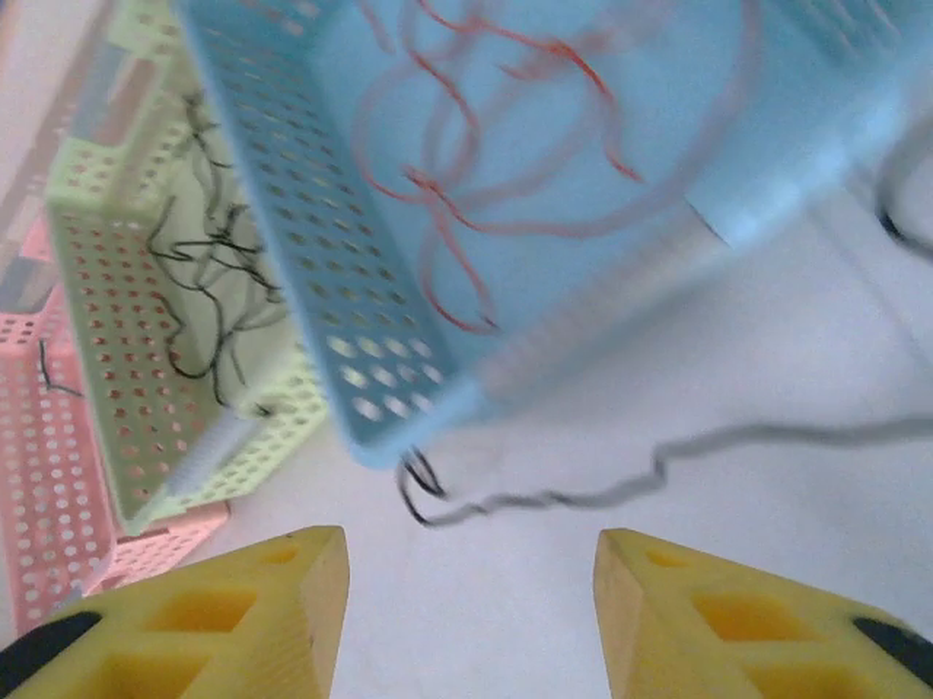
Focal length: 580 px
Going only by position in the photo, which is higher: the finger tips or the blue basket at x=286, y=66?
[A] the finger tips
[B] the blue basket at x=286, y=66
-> [B]
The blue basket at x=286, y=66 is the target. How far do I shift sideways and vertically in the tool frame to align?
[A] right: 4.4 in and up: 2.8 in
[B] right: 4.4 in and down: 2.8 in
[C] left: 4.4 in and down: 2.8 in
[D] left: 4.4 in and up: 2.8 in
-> [D]
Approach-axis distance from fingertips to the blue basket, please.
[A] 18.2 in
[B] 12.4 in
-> [B]
